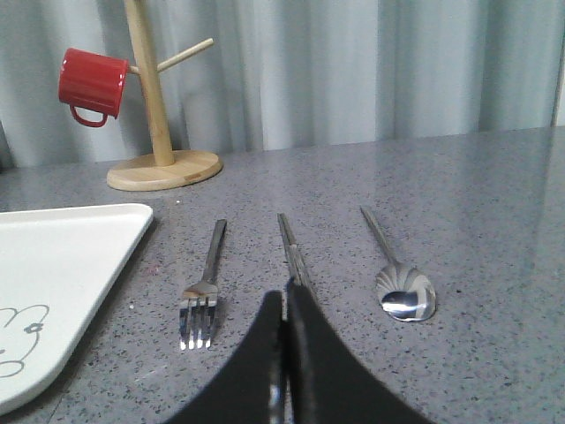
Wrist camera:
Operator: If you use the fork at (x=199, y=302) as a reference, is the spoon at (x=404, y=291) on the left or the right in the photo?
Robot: right
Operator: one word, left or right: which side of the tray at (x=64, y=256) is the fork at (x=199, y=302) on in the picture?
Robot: right
